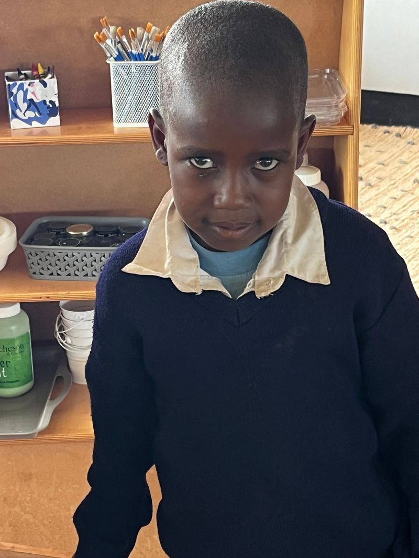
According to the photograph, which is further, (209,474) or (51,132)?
(51,132)

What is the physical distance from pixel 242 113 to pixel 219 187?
77mm

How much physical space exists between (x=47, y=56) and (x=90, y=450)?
3.11 feet

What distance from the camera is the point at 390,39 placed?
14.4 feet

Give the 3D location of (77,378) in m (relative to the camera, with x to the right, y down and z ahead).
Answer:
(-0.32, 0.25, 1.90)

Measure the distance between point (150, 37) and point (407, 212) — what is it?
224cm

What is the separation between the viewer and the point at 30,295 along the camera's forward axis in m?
1.64

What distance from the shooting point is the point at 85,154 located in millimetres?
1798

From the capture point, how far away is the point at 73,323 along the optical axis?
181cm

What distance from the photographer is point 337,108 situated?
59.6 inches

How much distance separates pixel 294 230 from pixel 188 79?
26 cm

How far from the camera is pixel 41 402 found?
1806mm

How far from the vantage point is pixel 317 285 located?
920 millimetres

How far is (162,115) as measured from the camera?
0.82m

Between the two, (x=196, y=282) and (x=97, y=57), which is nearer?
(x=196, y=282)

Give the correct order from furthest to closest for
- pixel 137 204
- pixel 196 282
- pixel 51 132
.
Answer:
pixel 137 204 > pixel 51 132 > pixel 196 282

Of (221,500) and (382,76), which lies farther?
(382,76)

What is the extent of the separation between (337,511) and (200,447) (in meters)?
0.19

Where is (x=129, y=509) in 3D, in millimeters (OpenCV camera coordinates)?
(-113, 328, 1099)

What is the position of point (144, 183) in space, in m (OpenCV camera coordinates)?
(-0.15, -0.23, 1.83)

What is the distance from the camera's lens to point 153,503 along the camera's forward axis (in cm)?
192

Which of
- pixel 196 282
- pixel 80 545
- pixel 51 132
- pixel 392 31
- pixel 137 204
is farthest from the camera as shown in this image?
pixel 392 31

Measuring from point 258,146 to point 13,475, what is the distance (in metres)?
1.48
